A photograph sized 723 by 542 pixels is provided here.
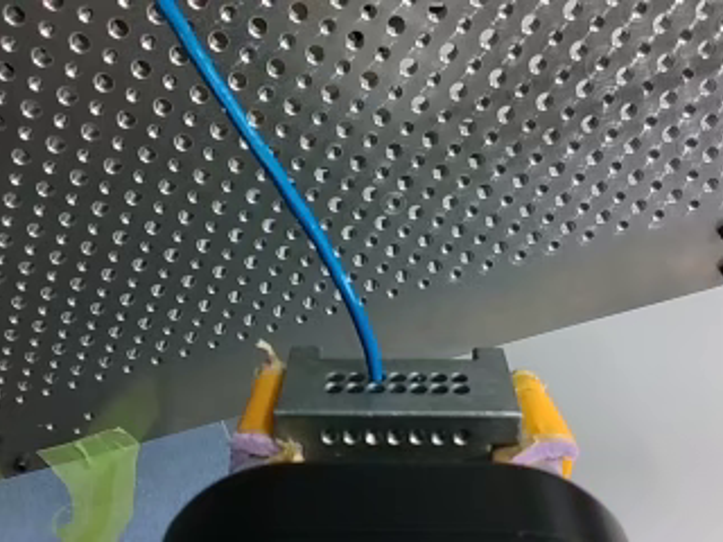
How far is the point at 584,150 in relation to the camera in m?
0.36

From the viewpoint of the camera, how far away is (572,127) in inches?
13.89

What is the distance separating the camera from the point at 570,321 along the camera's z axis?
434mm

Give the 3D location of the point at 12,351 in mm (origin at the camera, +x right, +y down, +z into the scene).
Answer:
(-219, 51, 438)

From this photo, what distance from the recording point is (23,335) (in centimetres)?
42.9

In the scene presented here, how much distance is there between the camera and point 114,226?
383mm

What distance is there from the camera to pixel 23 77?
0.33 metres

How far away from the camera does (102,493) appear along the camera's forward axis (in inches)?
19.72

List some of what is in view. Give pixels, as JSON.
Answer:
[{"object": "blue cable", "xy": [281, 179]}, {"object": "grey perforated metal connector", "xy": [394, 407]}]

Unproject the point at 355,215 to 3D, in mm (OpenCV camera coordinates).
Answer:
(-3, -31, 386)

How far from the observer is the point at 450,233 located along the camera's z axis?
39.1 cm

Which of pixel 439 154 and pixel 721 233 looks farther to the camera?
pixel 721 233

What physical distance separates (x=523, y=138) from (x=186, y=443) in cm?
38.3

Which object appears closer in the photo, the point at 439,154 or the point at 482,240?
the point at 439,154

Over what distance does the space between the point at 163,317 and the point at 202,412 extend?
0.290 feet

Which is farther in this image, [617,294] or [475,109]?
[617,294]

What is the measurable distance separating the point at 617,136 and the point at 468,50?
9.5 cm

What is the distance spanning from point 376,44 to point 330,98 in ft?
0.12
